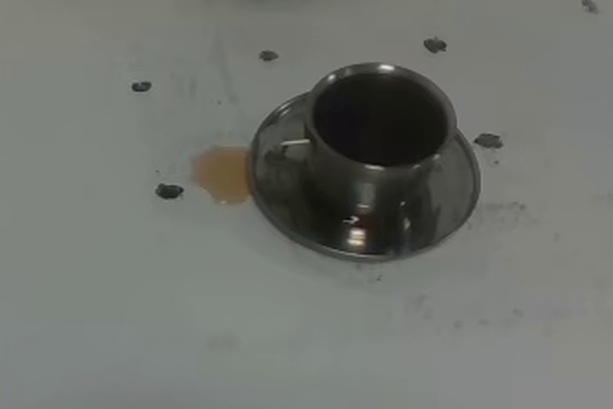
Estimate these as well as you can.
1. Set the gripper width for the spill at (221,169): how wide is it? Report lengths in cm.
2.2 centimeters.
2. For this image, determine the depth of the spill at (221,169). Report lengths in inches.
18.2 inches.
